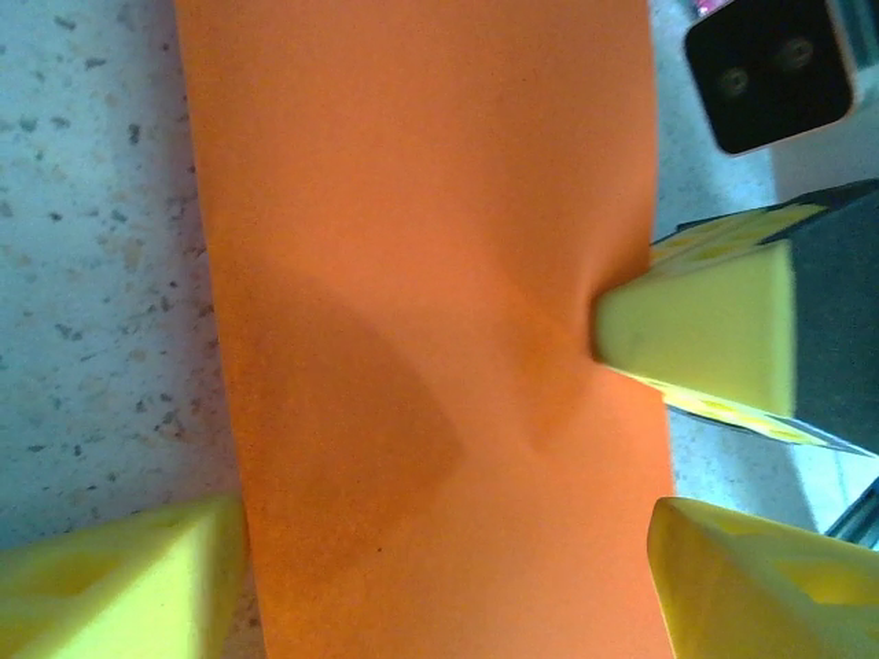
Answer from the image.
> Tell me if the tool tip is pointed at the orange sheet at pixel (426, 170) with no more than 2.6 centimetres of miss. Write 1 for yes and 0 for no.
0
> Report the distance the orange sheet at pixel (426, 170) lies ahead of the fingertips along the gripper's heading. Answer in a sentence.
The along-axis distance from the fingertips to the orange sheet at pixel (426, 170) works out to 7.0 centimetres.
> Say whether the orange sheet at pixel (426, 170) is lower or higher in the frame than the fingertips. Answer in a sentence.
The orange sheet at pixel (426, 170) is higher in the frame.
